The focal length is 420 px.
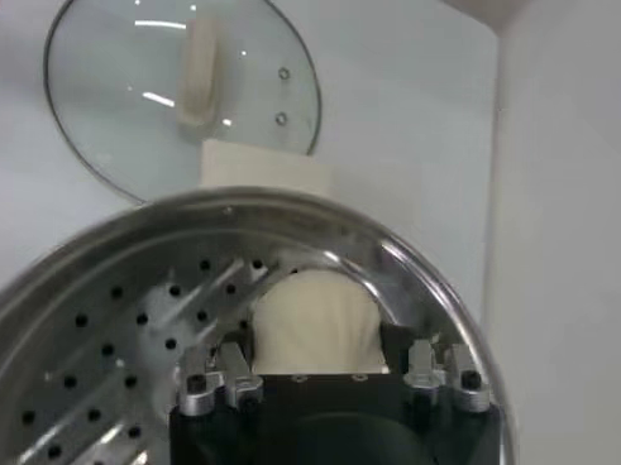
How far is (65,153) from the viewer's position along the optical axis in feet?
1.269

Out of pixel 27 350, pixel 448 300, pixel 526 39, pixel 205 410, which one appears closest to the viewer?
pixel 205 410

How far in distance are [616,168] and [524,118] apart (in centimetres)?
15.8

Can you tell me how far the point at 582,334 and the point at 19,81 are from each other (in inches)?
23.47

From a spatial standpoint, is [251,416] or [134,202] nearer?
[251,416]

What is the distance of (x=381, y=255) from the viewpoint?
0.858 feet

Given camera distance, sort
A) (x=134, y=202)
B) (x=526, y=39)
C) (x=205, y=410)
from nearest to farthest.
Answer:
(x=205, y=410) < (x=134, y=202) < (x=526, y=39)

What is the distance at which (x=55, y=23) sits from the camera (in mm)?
408

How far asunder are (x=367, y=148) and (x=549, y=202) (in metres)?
0.219

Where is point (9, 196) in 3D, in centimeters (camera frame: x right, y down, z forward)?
(-26.9, -3.2, 36.3)

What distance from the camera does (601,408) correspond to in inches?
14.88

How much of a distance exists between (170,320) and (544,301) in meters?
0.399

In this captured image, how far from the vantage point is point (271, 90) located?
0.477 metres

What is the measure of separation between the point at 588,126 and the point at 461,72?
0.625 feet

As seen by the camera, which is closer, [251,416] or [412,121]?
[251,416]

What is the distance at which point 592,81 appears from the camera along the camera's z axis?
0.476m

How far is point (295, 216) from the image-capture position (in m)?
0.251

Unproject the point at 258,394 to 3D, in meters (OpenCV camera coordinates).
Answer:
(-0.019, 0.060, 0.151)

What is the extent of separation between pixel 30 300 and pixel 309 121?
1.179 ft

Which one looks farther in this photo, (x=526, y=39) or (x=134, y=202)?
(x=526, y=39)

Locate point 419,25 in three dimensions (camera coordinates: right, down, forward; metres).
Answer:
(0.149, -0.284, 0.579)

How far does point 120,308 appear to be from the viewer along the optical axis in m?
0.245

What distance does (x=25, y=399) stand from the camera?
0.217 meters
